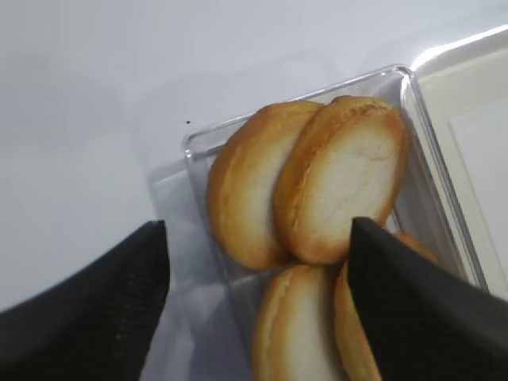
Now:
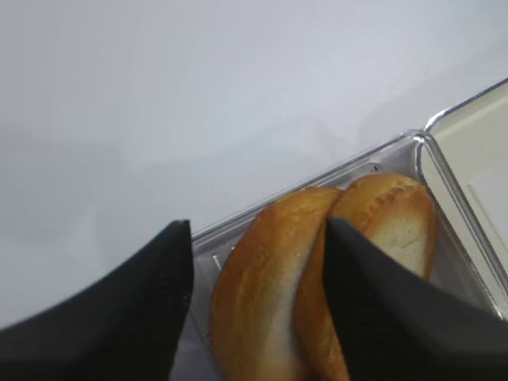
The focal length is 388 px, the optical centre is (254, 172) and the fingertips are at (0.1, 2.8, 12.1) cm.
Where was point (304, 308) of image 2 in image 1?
[281, 190]
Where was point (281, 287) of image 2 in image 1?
[265, 169]
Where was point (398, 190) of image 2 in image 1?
[371, 106]
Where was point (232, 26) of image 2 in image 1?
out of view
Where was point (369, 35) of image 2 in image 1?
out of view
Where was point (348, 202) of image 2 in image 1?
[329, 111]
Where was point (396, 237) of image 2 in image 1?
[365, 147]
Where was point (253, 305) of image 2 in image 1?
[240, 176]
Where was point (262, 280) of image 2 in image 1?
[250, 157]
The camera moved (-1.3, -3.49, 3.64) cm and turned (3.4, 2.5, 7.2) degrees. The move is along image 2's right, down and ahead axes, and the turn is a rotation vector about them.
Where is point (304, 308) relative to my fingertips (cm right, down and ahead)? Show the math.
Same point in image 1: (281, 190)
Lens distortion: small
Without the rotation = (281, 190) rotated by (-3.4, -2.5, -7.2) degrees = (268, 211)
Disparity in y = 211 − 308 = -97 px
Pixels from centre = 211 − 172 = 39 px
Depth = (focal length × move down − pixels from centre × move ahead) / disparity = (388 × (-3.49) − 39 × 3.64) / (-97) = (-1354.12 − 141.96) / (-97) = -1496.08 / (-97) = 15.4 cm
Right of the camera = (x − centre x) × depth / focal length = (304 − 254) × 15.4 / 388 = 2.0 cm
Down from the camera = (y − centre y) × depth / focal length = (308 − 172) × 15.4 / 388 = 5.4 cm
From the fingertips = (right, down, depth) − fingertips = (2.0, 5.4, 15.4) − (0.1, 2.8, 12.1) = (1.9, 2.6, 3.3) cm
Is that point where the fingertips would close? no
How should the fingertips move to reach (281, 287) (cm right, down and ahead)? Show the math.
Same point in image 1: (265, 169)
Lens distortion: small
Without the rotation = (265, 169) rotated by (-3.4, -2.5, -7.2) degrees = (249, 192)
Disparity in y = 192 − 287 = -95 px
Pixels from centre = 192 − 172 = 20 px
Depth = (focal length × move down − pixels from centre × move ahead) / disparity = (388 × (-3.49) − 20 × 3.64) / (-95) = (-1354.12 − 72.8) / (-95) = -1426.92 / (-95) = 15.0 cm
Right of the camera = (x − centre x) × depth / focal length = (281 − 254) × 15.0 / 388 = 1.0 cm
Down from the camera = (y − centre y) × depth / focal length = (287 − 172) × 15.0 / 388 = 4.4 cm
From the fingertips = (right, down, depth) − fingertips = (1.0, 4.4, 15.0) − (0.1, 2.8, 12.1) = (0.9, 1.6, 2.9) cm
Is that point where the fingertips would close? no
